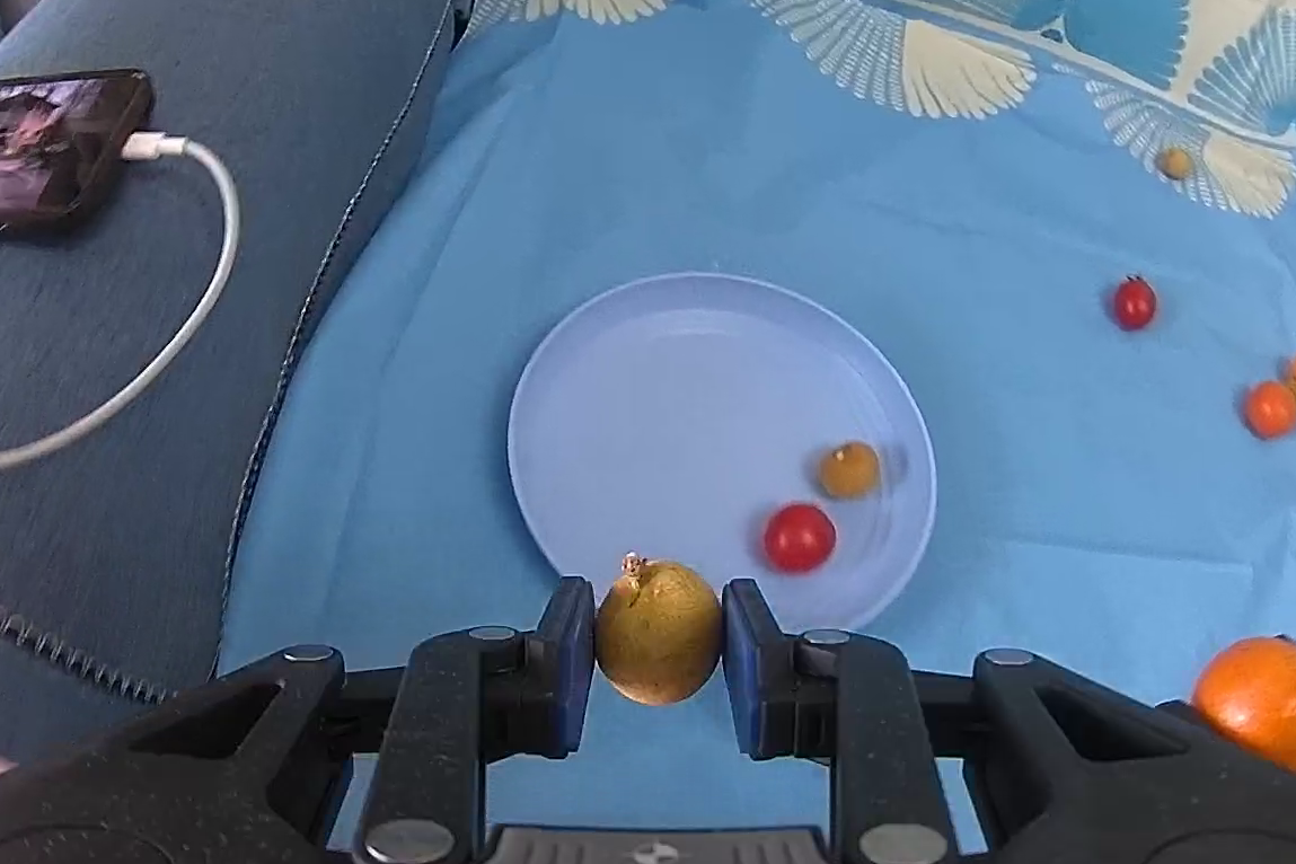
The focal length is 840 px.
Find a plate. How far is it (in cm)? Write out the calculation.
Pixel: (663, 386)
Edges: (514, 394), (936, 490)
Apparent size = sqrt((936 - 514)^2 + (490 - 394)^2) = 433 px
True size ≈ 19.1 cm
Depth = focal length * true size / apparent size = 840 * 19.1 / 433 = 37.1 cm
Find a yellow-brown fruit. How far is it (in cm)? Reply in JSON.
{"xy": [658, 645], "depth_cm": 13.0}
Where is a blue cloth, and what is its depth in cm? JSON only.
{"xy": [911, 228], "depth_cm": 48.0}
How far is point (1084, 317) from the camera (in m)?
0.465
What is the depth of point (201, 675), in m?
0.242
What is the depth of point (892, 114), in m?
0.535
